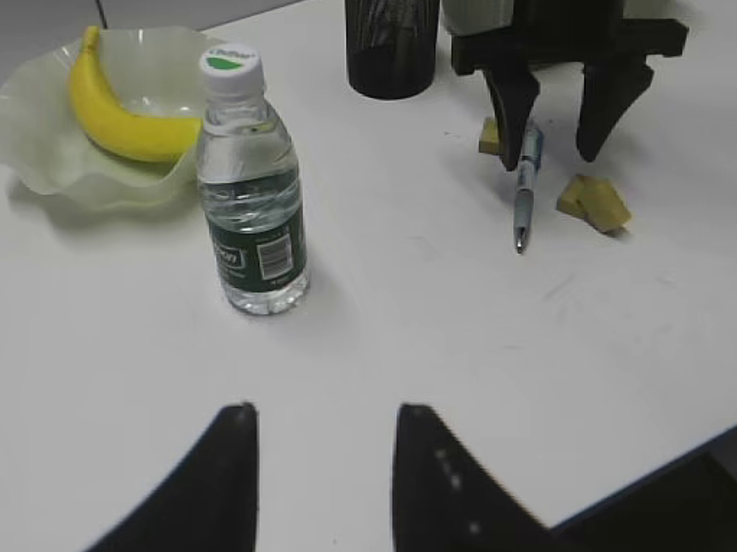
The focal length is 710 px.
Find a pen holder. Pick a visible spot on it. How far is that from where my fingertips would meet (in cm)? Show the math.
Where the fingertips would meet: at (323, 474), depth ≈ 12.0 cm
Pen holder: at (391, 25), depth ≈ 56.4 cm
Ahead = object depth - fingertip depth = 56.4 - 12.0 = 44.4 cm
Right of the fingertips ≈ 6.4 cm
Down from the fingertips ≈ -22.5 cm
Straight-line distance = sqrt(ahead^2 + right^2 + down^2) = sqrt(44.4^2 + 6.4^2 + (-22.5)^2) = 50.2 cm
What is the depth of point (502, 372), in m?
0.413
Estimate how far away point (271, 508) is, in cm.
36.7
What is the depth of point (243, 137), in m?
0.366
